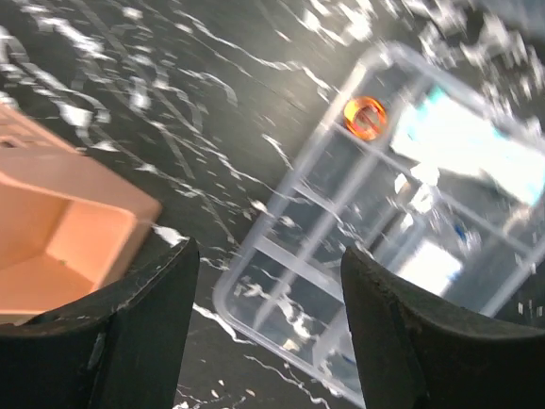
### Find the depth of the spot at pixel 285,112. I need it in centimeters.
Roughly 24.5 cm.

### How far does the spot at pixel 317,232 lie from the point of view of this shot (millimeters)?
The camera is 257 mm from the spot at pixel 317,232.

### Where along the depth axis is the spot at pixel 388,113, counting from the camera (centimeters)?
About 23.7 cm.

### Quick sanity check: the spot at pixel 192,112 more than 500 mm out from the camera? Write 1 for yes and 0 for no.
0

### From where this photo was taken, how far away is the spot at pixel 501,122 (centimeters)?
Estimated at 22.8 cm.

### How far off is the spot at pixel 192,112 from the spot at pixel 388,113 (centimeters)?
12.9 cm or so.

